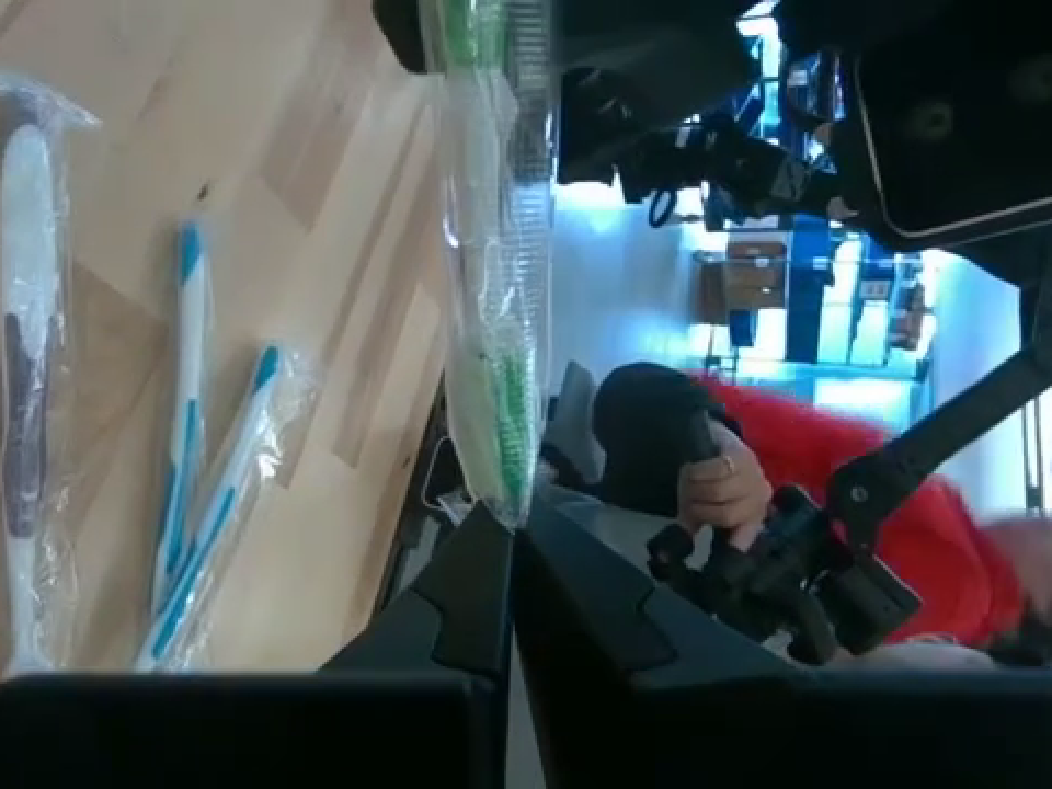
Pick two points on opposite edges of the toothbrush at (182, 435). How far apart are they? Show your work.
Physical span ~ 12.0 cm
Edge pixels: (170, 585), (199, 235)
Span in the image = sqrt((199 - 170)**2 + (585 - 235)**2) = 351 px
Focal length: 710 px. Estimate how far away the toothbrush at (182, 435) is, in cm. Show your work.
Depth = focal length * physical span / span in the image = 710 * 12.0 / 351 = 24.3 cm
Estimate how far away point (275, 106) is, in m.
0.278
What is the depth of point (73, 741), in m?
0.035
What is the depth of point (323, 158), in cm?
30.8
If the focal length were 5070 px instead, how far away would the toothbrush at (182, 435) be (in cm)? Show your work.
Depth = focal length * physical span / span in the image = 5070 * 12.0 / 351 = 173.3 cm
